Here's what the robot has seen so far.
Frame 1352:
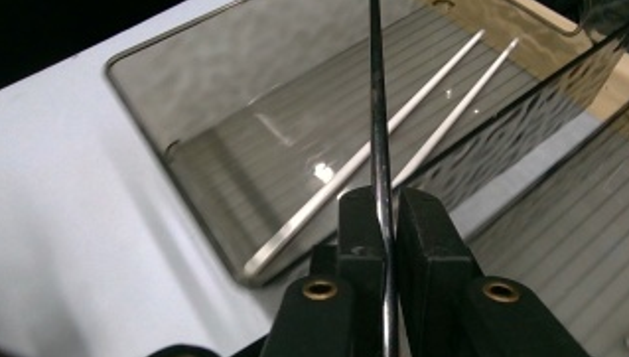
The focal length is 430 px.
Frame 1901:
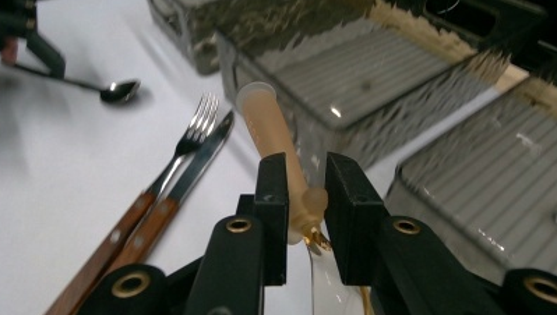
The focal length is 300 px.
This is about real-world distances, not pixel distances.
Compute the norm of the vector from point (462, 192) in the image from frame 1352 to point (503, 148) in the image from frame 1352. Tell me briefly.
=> Just about 32 mm.
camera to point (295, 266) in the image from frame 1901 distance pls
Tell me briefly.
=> Roughly 200 mm.
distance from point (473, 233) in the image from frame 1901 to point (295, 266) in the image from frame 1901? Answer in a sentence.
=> They're about 130 mm apart.
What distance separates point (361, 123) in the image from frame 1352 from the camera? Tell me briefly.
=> Close to 289 mm.
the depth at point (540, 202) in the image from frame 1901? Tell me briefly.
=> About 233 mm.
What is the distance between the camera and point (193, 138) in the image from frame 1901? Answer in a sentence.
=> That's 263 mm.
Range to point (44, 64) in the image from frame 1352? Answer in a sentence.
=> The depth is 389 mm.
